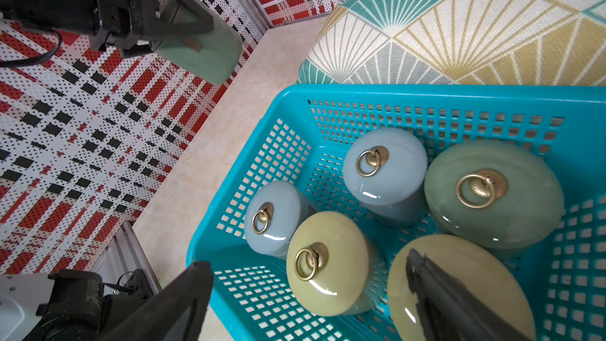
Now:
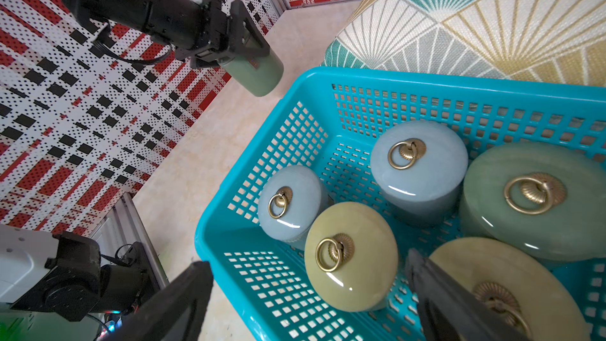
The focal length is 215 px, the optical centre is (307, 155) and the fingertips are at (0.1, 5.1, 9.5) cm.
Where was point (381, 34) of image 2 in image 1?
[344, 51]
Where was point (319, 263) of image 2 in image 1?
[298, 272]
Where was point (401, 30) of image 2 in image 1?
[361, 46]
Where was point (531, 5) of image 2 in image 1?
[465, 18]
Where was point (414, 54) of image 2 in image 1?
[374, 67]
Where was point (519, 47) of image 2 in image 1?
[461, 55]
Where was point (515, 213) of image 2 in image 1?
[466, 209]
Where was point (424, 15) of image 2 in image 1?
[379, 32]
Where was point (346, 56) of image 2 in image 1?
[316, 73]
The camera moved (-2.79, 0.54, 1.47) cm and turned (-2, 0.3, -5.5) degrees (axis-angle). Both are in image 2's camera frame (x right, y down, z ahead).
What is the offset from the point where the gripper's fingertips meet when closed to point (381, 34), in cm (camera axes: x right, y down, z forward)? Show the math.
In image 1: (344, 51)
Lens distortion: small
Corrected for the turn = (344, 51) rotated by (2, -0.3, 5.5) degrees = (354, 46)
Disparity in x = 354 − 381 = -27 px
Pixels from centre = 354 − 307 = 47 px
Depth = (focal length × move right − pixels from centre × move ahead) / disparity = (215 × (-2.79) − 47 × 1.47) / (-27) = (-599.85 − 69.09) / (-27) = -668.94 / (-27) = 24.8 cm
Right of the camera ≈ 8.6 cm
Down from the camera ≈ -13.1 cm
Offset = (right, down, depth) − fingertips = (8.6, -13.1, 24.8) − (0.1, 5.1, 9.5) = (8.5, -18.2, 15.3) cm
Between the fingers? no
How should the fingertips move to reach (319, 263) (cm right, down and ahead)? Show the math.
In image 1: (298, 272)
Lens distortion: small
Corrected for the turn = (298, 272) rotated by (2, -0.3, 5.5) degrees = (286, 261)
Disparity in x = 286 − 319 = -33 px
Pixels from centre = 286 − 307 = -21 px
Depth = (focal length × move right − pixels from centre × move ahead) / disparity = (215 × (-2.79) − (-21) × 1.47) / (-33) = (-599.85 − (-30.87)) / (-33) = -568.98 / (-33) = 17.2 cm
Right of the camera ≈ 1.0 cm
Down from the camera ≈ 8.1 cm
Offset = (right, down, depth) − fingertips = (1.0, 8.1, 17.2) − (0.1, 5.1, 9.5) = (0.9, 3.0, 7.7) cm
Between the fingers? no
